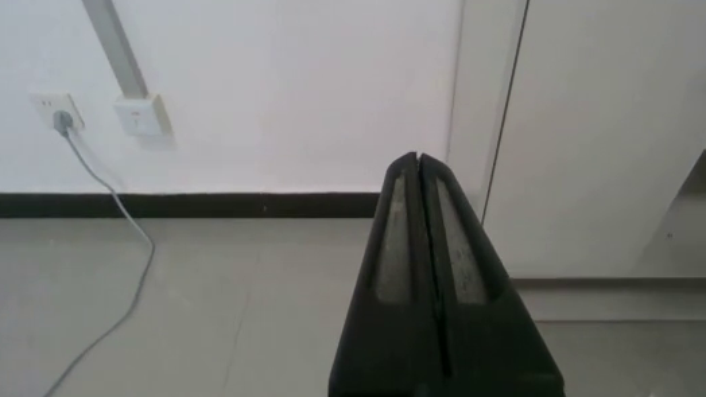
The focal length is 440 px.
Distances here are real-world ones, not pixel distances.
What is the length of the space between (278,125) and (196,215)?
1.050 feet

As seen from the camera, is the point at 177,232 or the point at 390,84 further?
the point at 177,232

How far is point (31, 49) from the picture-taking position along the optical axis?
79.6cm

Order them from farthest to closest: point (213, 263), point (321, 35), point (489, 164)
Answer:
point (213, 263) → point (321, 35) → point (489, 164)

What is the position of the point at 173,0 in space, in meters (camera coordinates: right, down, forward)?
(-0.297, -0.326, 0.731)

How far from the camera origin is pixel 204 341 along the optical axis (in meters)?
0.837

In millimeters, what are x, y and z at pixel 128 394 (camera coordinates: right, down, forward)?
(-382, 335, 776)

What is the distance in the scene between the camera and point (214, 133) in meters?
0.898

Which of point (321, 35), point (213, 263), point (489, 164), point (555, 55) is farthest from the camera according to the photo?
point (213, 263)

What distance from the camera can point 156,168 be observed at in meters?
0.961

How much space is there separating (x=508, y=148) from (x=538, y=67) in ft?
0.361

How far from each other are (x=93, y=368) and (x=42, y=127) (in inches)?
18.86

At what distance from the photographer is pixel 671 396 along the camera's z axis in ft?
2.401

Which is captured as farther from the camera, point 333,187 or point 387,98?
point 333,187

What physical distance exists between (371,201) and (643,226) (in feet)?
1.757

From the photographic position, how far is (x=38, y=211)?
104.6cm

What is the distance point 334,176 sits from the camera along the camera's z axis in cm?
95.8

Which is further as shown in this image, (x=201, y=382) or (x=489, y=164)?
(x=201, y=382)

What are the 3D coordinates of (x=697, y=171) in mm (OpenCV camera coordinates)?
(717, -56, 867)

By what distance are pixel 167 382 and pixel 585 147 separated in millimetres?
767

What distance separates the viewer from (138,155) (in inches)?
36.94

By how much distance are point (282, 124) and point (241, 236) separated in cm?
28.3

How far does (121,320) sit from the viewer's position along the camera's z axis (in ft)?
2.865
